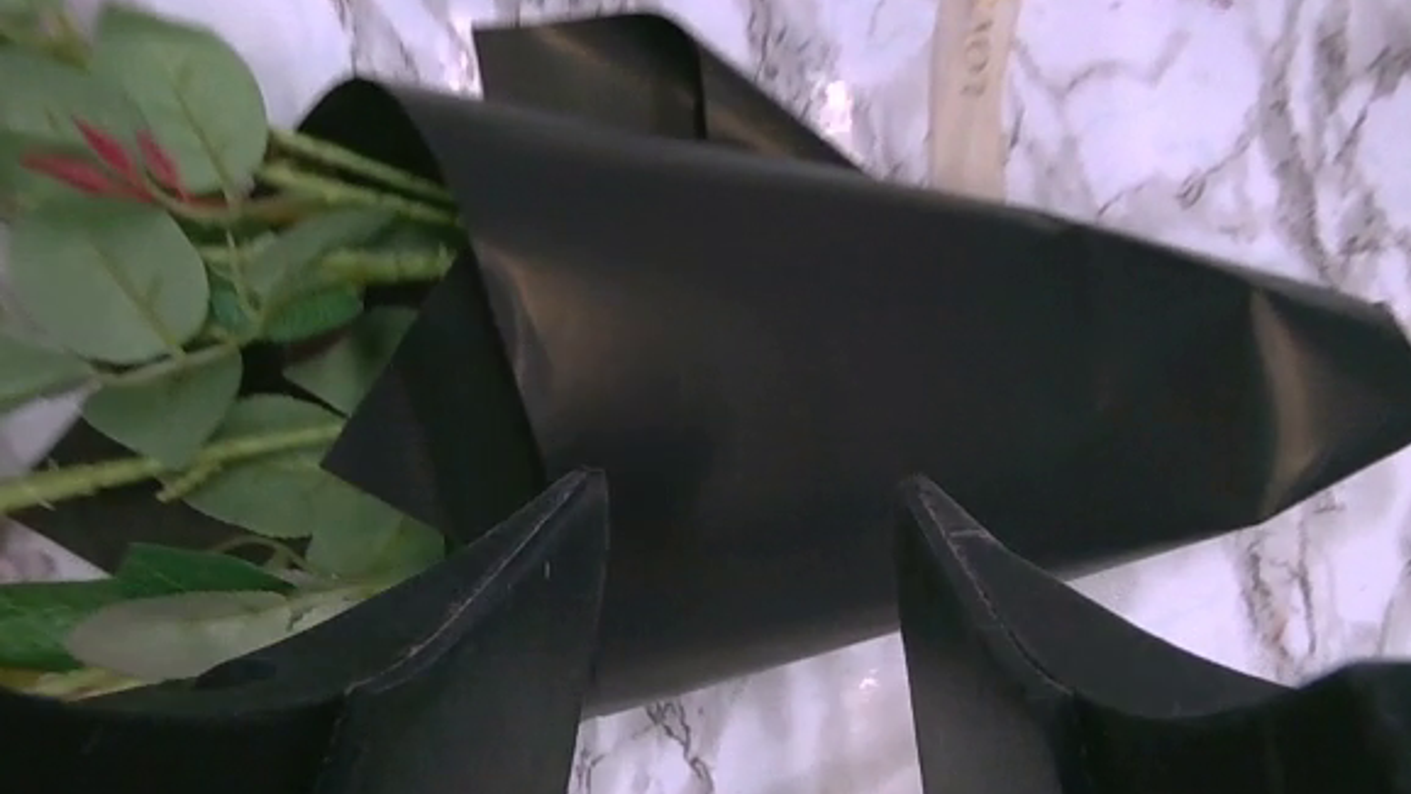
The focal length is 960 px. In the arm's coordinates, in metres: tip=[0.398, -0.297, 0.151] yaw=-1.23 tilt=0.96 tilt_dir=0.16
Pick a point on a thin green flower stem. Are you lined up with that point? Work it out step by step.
Thin green flower stem: at (306, 150)
Spot straight below the gripper: (700, 481)
Offset right in the image ≈ -0.087 m
Offset up in the image ≈ 0.077 m
Image right, in the arm's axes = (cos(yaw), sin(yaw)) = (cos(-1.23), sin(-1.23)) = (0.334, -0.942)
Image up, in the arm's axes = (-sin(yaw), cos(yaw)) = (0.942, 0.334)
Move = offset right * image right + offset up * image up = -0.087 * (0.334, -0.942) + 0.077 * (0.942, 0.334) = (0.043, 0.108) m
Target = tip + move = (0.398, -0.297) + (0.043, 0.108) = (0.441, -0.189) m
Length of the move = sqrt(0.043^2 + 0.108^2) = 0.116 m
Lined up (within 0.02 m)? 0.116 >= 0.02, so no
